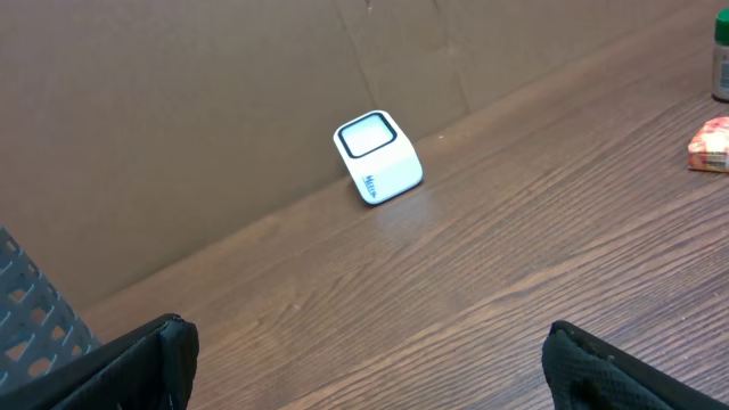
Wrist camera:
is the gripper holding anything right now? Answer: No, the jaws are open and there's nothing between them.
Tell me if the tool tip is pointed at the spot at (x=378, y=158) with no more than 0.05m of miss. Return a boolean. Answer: false
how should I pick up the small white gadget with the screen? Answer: Grip it gently by its sides and keep pressure off the screen.
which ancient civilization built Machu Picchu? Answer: Machu Picchu was built by the Inca in the 15th century.
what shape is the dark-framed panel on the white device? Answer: A rounded square
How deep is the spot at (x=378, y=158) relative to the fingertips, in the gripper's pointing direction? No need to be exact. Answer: 0.38m
